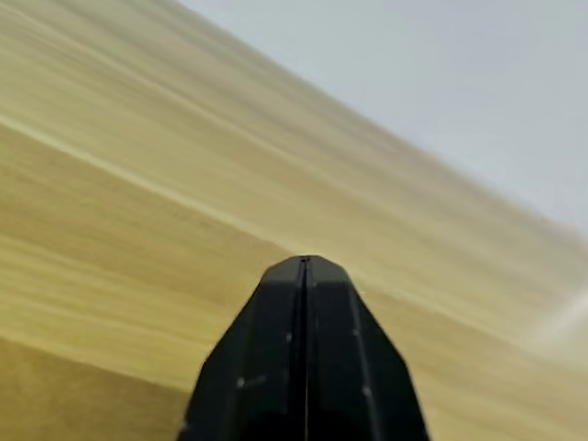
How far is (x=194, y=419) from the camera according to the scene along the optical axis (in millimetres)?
56

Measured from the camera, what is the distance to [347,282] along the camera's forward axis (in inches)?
3.15

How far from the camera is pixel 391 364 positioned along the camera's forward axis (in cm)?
6.2

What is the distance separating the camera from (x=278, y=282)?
0.080 m

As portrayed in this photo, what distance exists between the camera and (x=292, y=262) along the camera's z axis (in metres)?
0.091
